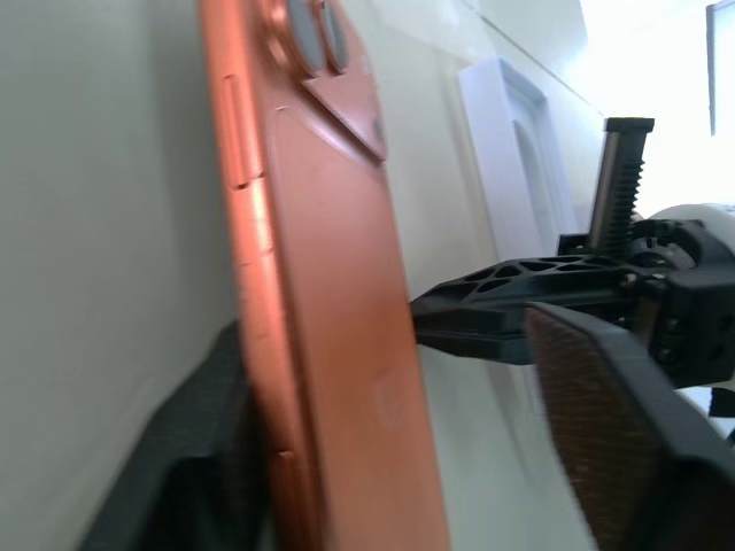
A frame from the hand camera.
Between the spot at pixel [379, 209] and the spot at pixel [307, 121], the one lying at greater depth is the spot at pixel [379, 209].
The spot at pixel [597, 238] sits 16.7 centimetres from the camera.
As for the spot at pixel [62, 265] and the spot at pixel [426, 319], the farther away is the spot at pixel [426, 319].
